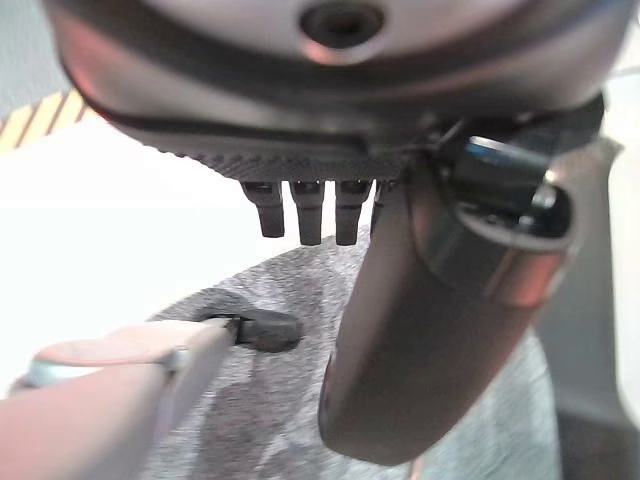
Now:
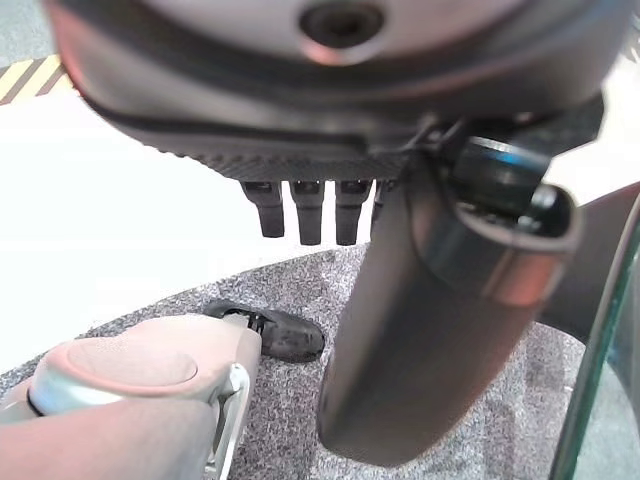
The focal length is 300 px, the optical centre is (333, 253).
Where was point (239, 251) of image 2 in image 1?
[216, 260]
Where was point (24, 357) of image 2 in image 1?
hidden
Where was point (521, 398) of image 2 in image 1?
hidden
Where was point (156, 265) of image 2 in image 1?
[144, 282]
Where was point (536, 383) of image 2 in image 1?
hidden
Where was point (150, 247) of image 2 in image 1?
[137, 266]
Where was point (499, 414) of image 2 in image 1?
hidden
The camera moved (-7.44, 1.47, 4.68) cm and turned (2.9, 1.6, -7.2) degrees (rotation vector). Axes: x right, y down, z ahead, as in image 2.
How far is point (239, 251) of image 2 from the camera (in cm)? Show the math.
Same point in image 1: (216, 260)
Lens distortion: small
Corrected for the turn = (216, 260) rotated by (-2.9, -1.6, 7.2) degrees = (205, 260)
Shift in x = 205 - 239 = -34 px
Pixels from centre = 205 - 333 = -128 px
Depth = (focal length · move right - pixels from centre · move ahead) / shift = (300 · (-7.44) - (-128) · 4.68) / (-34) = (-2232 - (-599.04)) / (-34) = -1632.96 / (-34) = 48.0 cm
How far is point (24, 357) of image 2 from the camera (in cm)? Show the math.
Same point in image 1: hidden, so can't triangulate
Estimated depth ≈ 40.3 cm
